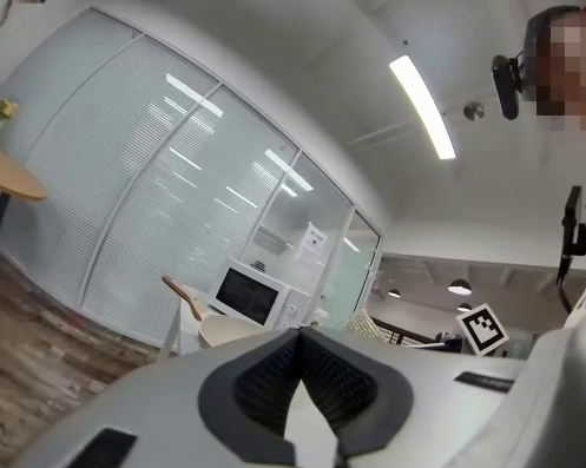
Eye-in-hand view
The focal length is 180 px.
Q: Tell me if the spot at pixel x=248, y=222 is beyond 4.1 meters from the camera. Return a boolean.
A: False
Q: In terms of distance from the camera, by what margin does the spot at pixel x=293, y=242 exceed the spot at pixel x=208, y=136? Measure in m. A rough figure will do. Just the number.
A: 0.6
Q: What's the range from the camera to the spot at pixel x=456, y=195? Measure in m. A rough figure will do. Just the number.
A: 2.4
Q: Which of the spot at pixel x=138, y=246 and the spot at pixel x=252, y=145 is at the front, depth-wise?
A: spot at pixel x=138, y=246
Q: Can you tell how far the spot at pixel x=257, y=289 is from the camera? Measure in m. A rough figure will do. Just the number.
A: 0.8
